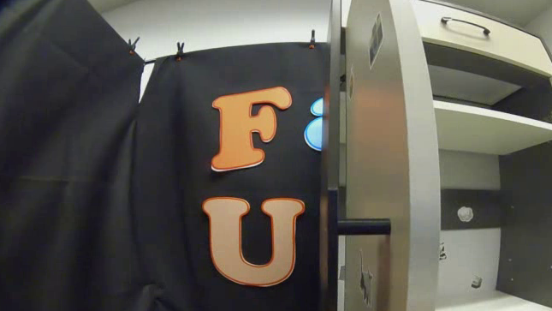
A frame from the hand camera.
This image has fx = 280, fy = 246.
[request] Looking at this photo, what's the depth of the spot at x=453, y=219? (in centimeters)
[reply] approx. 29.8 centimeters
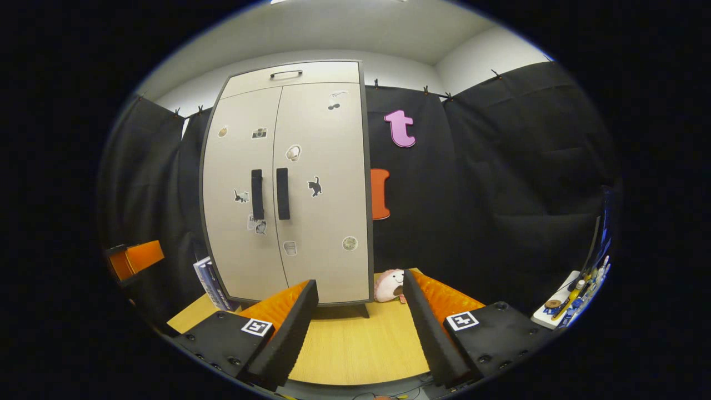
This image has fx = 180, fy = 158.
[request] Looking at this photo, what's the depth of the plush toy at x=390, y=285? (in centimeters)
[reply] approx. 66.9 centimeters
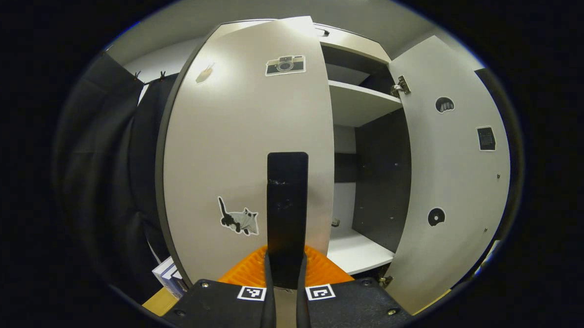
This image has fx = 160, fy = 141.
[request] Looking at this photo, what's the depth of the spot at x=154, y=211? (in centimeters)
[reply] approx. 29.9 centimeters
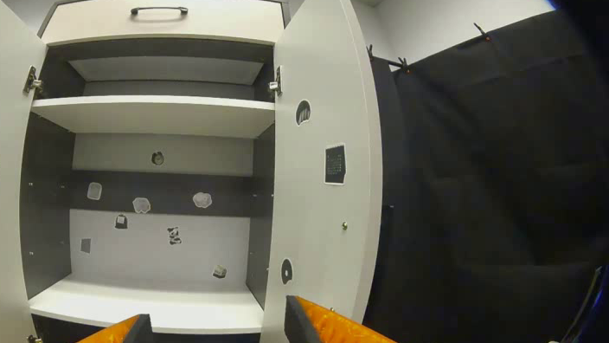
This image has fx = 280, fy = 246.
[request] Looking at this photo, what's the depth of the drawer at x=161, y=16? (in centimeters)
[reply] approx. 24.7 centimeters
